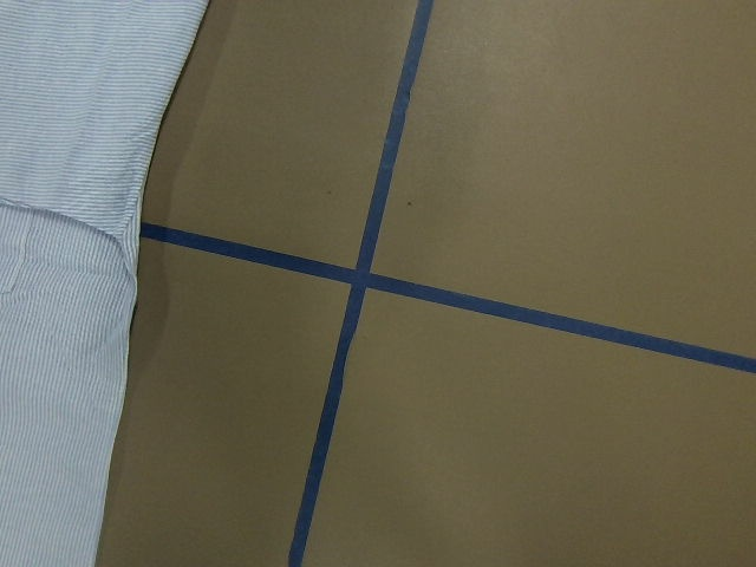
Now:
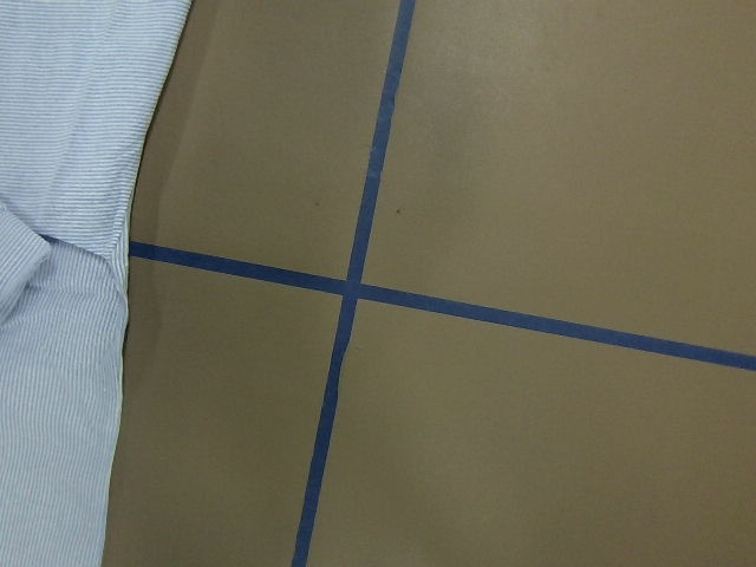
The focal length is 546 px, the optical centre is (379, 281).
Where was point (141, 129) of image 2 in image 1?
[158, 111]
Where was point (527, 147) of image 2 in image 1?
[537, 145]
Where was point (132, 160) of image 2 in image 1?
[148, 141]
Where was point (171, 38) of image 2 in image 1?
[192, 23]
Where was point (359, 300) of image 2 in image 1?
[367, 289]
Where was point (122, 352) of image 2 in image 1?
[129, 332]
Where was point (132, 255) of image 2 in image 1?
[144, 236]
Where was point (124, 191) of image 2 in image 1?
[138, 172]
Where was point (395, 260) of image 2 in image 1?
[404, 251]
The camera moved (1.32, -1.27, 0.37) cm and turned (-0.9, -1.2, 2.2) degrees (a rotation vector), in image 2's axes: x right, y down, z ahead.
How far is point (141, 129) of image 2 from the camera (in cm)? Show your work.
Match in image 1: (158, 111)
Lens distortion: small
Corrected for the turn = (158, 111) rotated by (0.9, 1.2, -2.2) degrees = (164, 111)
Disparity in x = 164 - 141 = 23 px
Pixels from centre = 164 - 379 = -215 px
Depth = (focal length * move right - pixels from centre * move ahead) / disparity = (546 * 1.32 - (-215) * 0.37) / 23 = (720.72 - (-79.55)) / 23 = 800.27 / 23 = 34.8 cm
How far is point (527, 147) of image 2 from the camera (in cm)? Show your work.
Match in image 1: (537, 145)
Lens distortion: small
Corrected for the turn = (537, 145) rotated by (0.9, 1.2, -2.2) degrees = (545, 129)
Disparity in x = 545 - 527 = 18 px
Pixels from centre = 545 - 379 = 166 px
Depth = (focal length * move right - pixels from centre * move ahead) / disparity = (546 * 1.32 - 166 * 0.37) / 18 = (720.72 - 61.42) / 18 = 659.3 / 18 = 36.6 cm
